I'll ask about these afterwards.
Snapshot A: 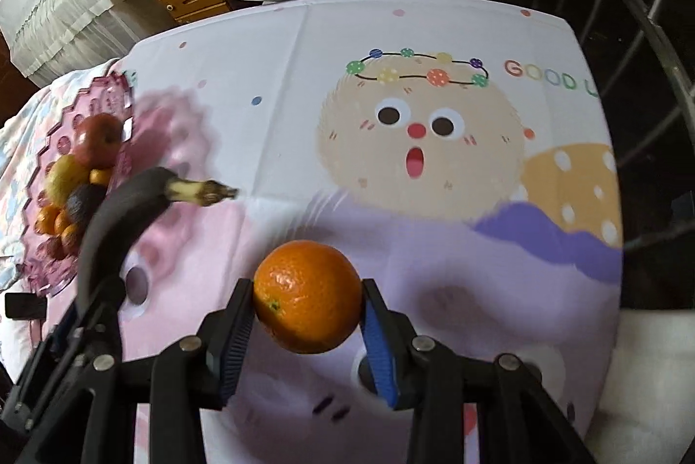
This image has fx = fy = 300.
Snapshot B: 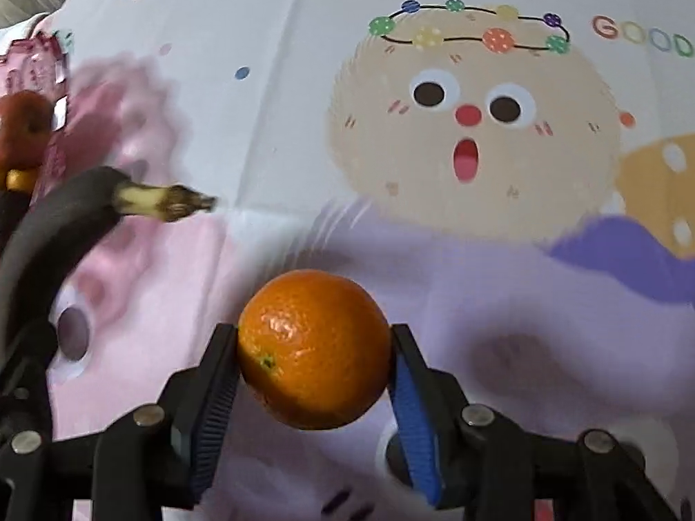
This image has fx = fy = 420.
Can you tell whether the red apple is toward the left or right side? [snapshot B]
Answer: Left
